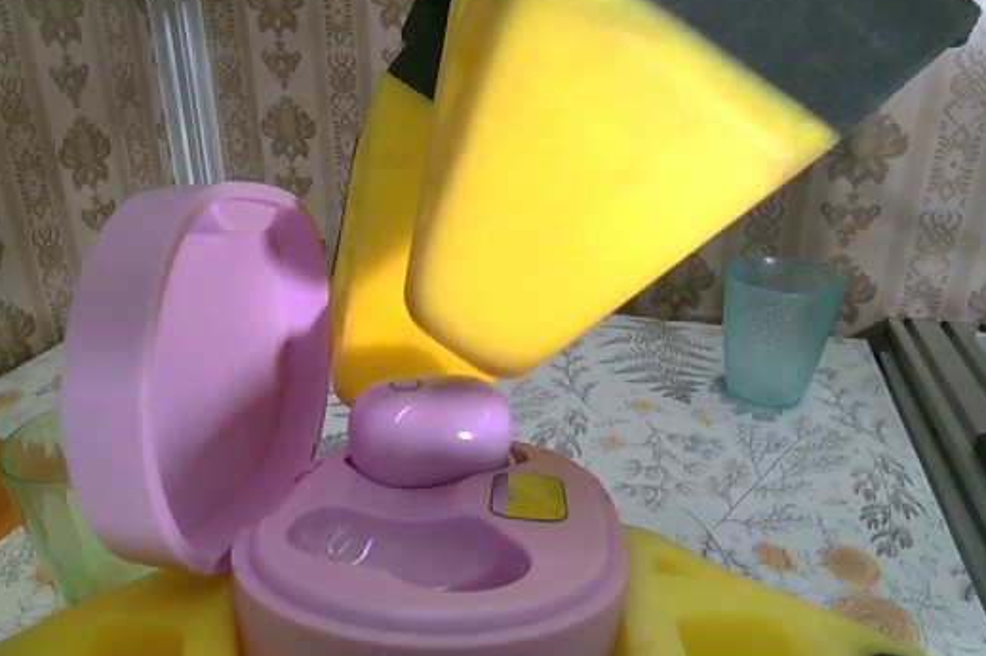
If the pale blue cup at column 779, row 326 is dragged toward the lid, which side of the pale blue cup at column 779, row 326 leads, left or right?
(a) left
(b) right
a
If a plate must go to the right of both the green cup at column 37, row 497 and the lid in the image, which one must it go beside, the green cup at column 37, row 497 or the lid?
(a) the lid
(b) the green cup
a
Which way would a fan aimed from the pale blue cup at column 779, row 326 at the green cup at column 37, row 497 push the air, right or left as seen by the camera?
(a) right
(b) left
b
To bring the camera into contact with one of the green cup at column 37, row 497 or the lid, which needs less travel?
(a) the green cup
(b) the lid
b
Discarding the one that sits higher in the picture, which of the green cup at column 37, row 497 or the pale blue cup at column 779, row 326 is kept?
(a) the green cup
(b) the pale blue cup
a
